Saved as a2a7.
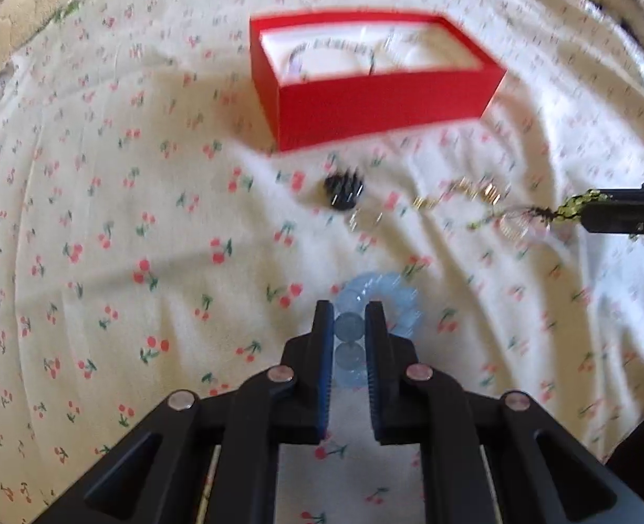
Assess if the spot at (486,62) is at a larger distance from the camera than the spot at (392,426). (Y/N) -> Y.
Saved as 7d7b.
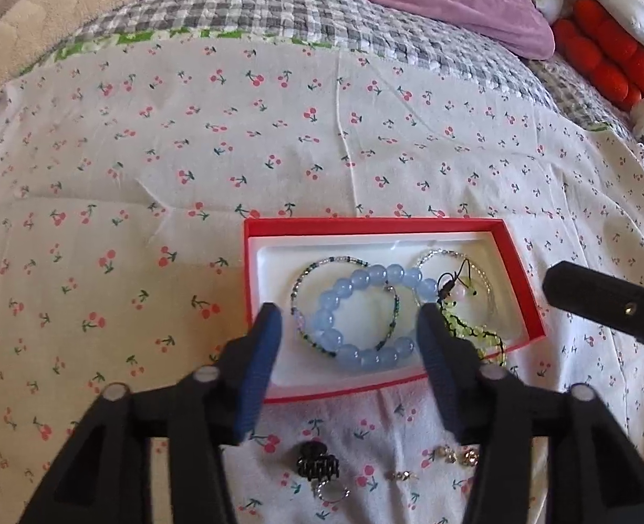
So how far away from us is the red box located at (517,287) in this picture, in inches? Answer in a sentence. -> Measured from the camera, the red box located at (517,287) is 7.6 in away.
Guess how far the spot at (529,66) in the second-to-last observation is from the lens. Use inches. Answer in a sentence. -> Relative to the camera, the spot at (529,66) in the second-to-last observation sits at a depth of 11.2 in.
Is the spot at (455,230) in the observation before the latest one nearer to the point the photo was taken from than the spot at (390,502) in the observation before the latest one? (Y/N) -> N.
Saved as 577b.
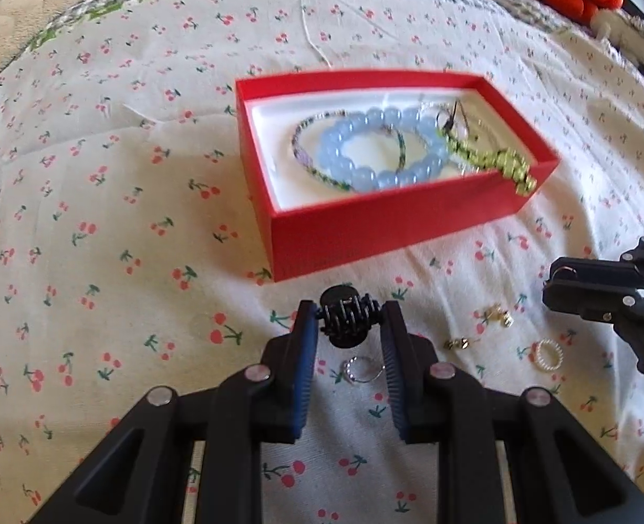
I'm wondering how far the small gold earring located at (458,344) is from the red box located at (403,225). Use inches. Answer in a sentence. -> The vector from the red box located at (403,225) to the small gold earring located at (458,344) has a length of 2.7 in.
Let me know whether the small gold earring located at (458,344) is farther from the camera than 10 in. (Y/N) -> N.
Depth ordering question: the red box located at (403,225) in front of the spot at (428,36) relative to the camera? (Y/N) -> Y.
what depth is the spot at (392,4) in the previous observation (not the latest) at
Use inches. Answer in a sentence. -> Relative to the camera, the spot at (392,4) in the previous observation (not the latest) sits at a depth of 16.0 in.
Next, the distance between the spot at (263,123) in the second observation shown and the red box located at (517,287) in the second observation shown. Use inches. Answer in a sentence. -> The estimated distance from the red box located at (517,287) in the second observation shown to the spot at (263,123) in the second observation shown is 9.5 in.
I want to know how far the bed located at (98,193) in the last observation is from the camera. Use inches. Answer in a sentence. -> The bed located at (98,193) in the last observation is at a depth of 6.3 in.
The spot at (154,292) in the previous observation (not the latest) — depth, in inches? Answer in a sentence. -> Along the camera's viewing axis, the spot at (154,292) in the previous observation (not the latest) is 7.0 in out.
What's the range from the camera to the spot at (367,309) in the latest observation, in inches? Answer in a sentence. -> The range from the camera to the spot at (367,309) in the latest observation is 4.7 in.
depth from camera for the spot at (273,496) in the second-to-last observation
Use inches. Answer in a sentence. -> The distance from the camera to the spot at (273,496) in the second-to-last observation is 5.9 in.
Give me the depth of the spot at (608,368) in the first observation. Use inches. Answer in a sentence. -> The depth of the spot at (608,368) in the first observation is 6.0 in.
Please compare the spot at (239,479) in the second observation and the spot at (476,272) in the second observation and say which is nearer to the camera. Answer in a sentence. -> Of the spot at (239,479) in the second observation and the spot at (476,272) in the second observation, the one in front from the camera's view is the spot at (239,479) in the second observation.
